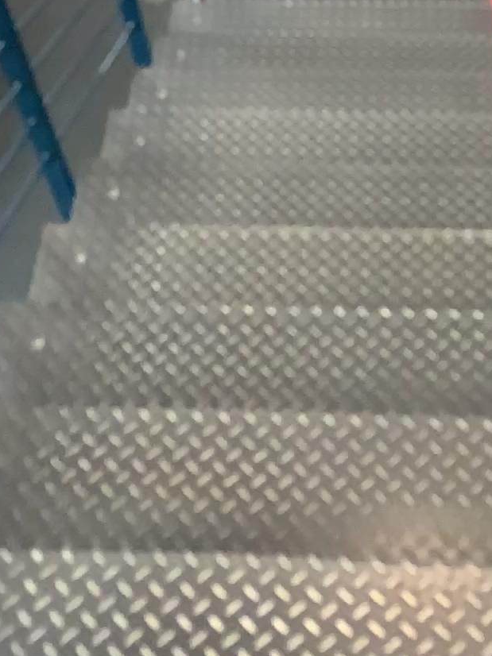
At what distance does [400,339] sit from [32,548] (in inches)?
31.7

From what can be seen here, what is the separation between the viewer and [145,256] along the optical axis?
8.85 ft

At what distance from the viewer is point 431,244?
264cm

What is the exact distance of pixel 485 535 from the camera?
1921 millimetres

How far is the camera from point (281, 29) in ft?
12.8

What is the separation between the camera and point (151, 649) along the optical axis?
1739 mm

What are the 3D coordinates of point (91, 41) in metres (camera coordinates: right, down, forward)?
(-0.52, -0.96, 4.19)

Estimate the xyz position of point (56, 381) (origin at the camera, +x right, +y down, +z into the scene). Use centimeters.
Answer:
(-34, 9, 234)

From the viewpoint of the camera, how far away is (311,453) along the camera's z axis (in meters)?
2.10

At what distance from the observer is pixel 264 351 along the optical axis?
2.36m

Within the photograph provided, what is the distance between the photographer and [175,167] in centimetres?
307

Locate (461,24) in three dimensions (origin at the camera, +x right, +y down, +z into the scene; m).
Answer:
(0.68, -0.96, 3.89)

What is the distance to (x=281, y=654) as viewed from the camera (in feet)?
5.66
